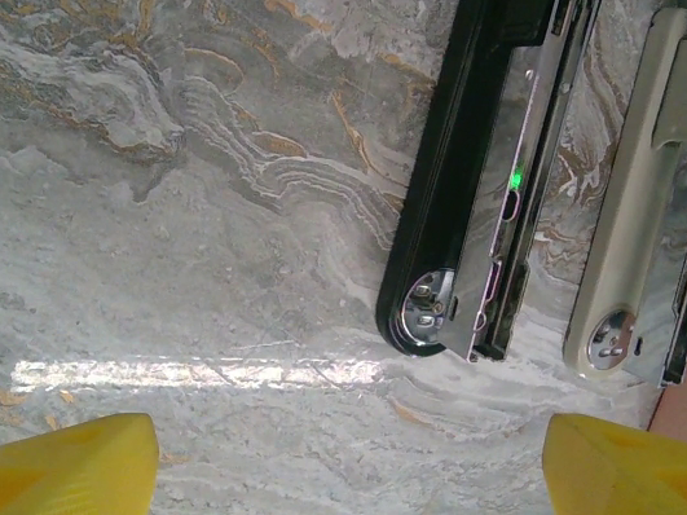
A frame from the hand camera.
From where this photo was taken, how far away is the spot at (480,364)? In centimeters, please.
Roughly 20.8 cm.

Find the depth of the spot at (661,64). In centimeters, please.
Roughly 18.7 cm.

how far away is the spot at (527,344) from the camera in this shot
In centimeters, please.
Roughly 21.5 cm.

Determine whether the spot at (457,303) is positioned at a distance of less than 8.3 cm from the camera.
No.

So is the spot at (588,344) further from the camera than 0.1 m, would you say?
Yes.

